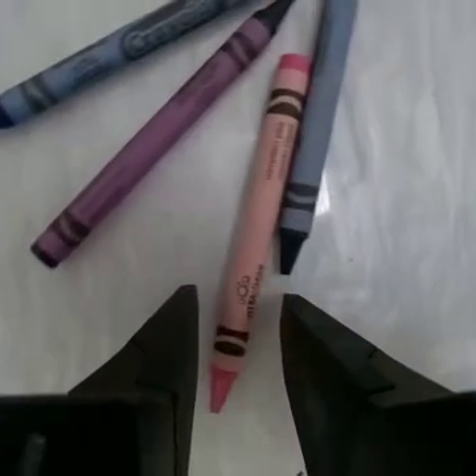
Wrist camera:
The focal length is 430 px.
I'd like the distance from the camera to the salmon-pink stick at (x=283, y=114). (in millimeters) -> 105mm
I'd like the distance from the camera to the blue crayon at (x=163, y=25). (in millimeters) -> 104mm
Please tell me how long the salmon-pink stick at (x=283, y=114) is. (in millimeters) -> 91mm
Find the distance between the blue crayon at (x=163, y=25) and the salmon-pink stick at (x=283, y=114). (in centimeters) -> 3.6cm
